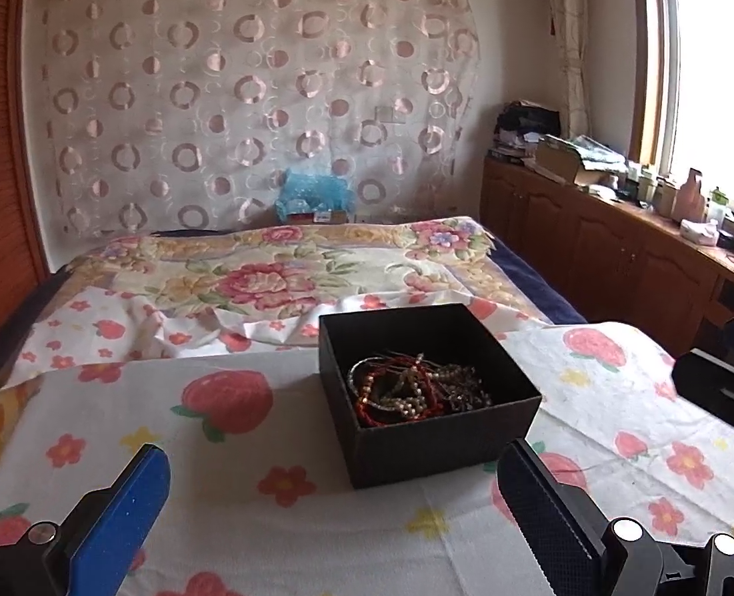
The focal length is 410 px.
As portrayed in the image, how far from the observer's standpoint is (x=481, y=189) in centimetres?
229.6

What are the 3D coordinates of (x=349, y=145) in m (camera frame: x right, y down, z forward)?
(-0.080, -0.795, 2.033)

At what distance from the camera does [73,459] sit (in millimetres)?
228

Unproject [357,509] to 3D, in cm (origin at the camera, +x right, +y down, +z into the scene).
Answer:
(-0.4, 12.9, 22.8)

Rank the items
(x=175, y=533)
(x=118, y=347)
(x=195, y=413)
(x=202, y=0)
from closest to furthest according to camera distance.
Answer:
1. (x=175, y=533)
2. (x=195, y=413)
3. (x=118, y=347)
4. (x=202, y=0)

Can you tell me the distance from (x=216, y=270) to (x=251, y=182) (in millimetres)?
961

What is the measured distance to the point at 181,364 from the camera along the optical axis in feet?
1.12

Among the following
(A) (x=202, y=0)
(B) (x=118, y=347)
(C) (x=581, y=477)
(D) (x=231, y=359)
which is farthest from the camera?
(A) (x=202, y=0)

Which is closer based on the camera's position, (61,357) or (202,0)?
(61,357)

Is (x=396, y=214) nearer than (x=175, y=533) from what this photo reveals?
No

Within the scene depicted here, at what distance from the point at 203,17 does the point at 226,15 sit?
0.11m

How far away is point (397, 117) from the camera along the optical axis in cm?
199.0

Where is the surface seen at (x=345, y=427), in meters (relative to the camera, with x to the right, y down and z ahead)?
(-0.013, 0.082, 0.252)

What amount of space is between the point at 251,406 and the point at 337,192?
183.9 cm

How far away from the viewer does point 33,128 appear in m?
1.44

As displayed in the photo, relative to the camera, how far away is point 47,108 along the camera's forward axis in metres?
1.43

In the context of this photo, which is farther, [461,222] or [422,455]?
[461,222]

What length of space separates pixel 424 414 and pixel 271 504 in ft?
0.39

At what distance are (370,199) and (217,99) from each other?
954 millimetres

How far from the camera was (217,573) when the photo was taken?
0.583 feet

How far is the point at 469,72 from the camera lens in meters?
1.95

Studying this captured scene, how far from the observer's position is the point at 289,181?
2034 millimetres

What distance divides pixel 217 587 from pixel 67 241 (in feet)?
7.42
